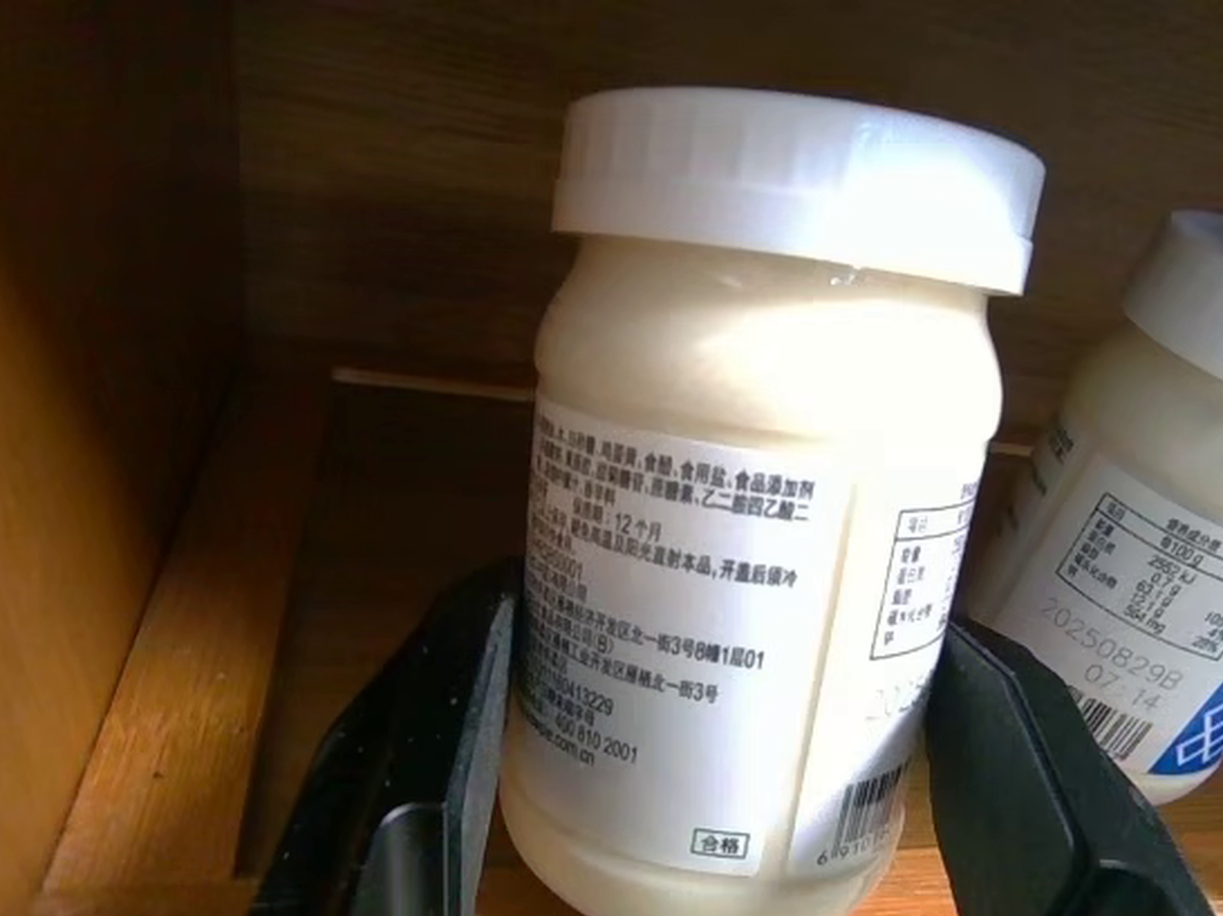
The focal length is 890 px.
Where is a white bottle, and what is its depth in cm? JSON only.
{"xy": [767, 408], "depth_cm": 7.5}
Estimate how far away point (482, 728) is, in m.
0.079
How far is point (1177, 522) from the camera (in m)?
0.120
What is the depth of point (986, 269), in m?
0.077
